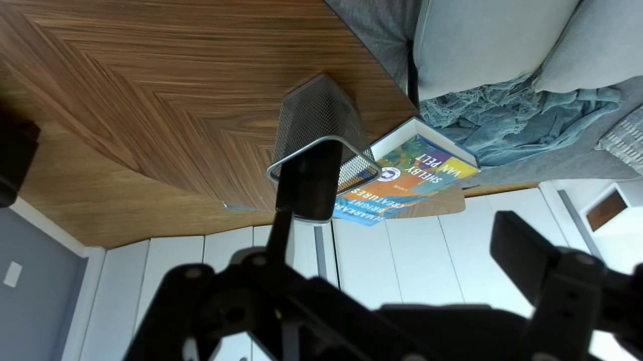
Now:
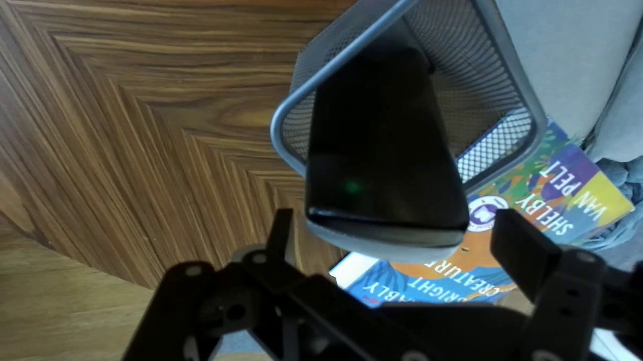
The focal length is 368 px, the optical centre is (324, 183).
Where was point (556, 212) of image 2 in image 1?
[430, 173]
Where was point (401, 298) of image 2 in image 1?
[344, 209]
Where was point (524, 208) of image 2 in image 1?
[410, 172]
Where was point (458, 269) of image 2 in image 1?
[376, 196]
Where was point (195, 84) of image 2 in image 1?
[227, 111]
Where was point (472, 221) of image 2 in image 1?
[381, 177]
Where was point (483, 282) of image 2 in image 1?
[393, 202]
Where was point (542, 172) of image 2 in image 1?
[417, 158]
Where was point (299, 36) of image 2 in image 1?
[282, 92]
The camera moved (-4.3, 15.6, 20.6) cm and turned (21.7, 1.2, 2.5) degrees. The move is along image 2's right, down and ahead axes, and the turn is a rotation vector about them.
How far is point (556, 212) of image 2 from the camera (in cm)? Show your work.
Match in image 1: (430, 173)
Lens distortion: small
Without the rotation = (430, 173) rotated by (-21.7, -1.2, -2.5) degrees = (431, 313)
Disparity in x = 431 - 556 = -125 px
Pixels from centre = 431 - 324 = 107 px
Depth = (focal length * move right - pixels from centre * move ahead) / disparity = (368 * (-4.3) - 107 * 20.6) / (-125) = (-1582.4 - 2204.2) / (-125) = -3786.6 / (-125) = 30.3 cm
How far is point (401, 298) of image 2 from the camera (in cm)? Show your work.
Match in image 1: (344, 209)
Lens distortion: small
Without the rotation = (344, 209) rotated by (-21.7, -1.2, -2.5) degrees = (342, 359)
Disparity in y = 359 - 298 = 61 px
Pixels from centre = 359 - 183 = 176 px
Depth = (focal length * move down - pixels from centre * move ahead) / disparity = (368 * 15.6 - 176 * 20.6) / 61 = (5740.8 - 3625.6) / 61 = 2115.2 / 61 = 34.7 cm
